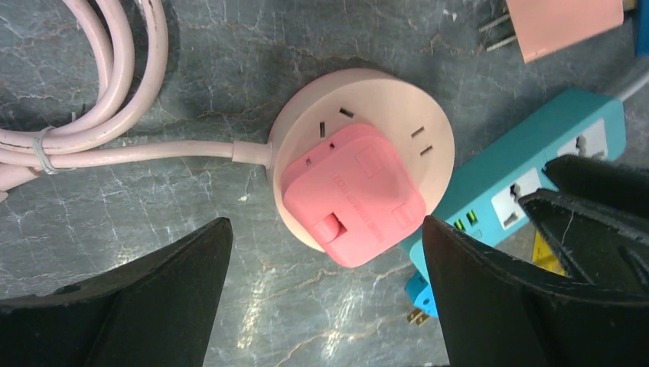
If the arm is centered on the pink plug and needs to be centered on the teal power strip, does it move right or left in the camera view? right
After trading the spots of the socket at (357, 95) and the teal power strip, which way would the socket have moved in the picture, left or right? right
